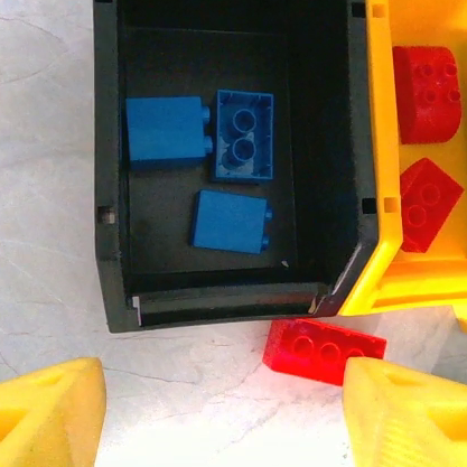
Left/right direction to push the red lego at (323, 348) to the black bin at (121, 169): left.
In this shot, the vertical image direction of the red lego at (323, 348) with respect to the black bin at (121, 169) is down.
